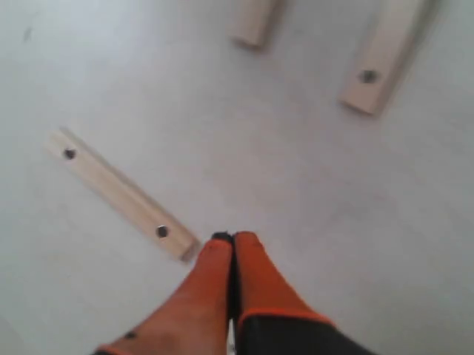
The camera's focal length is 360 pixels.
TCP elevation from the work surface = 9.8 cm
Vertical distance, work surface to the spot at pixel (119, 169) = 0.0 cm
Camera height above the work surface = 21.5 cm
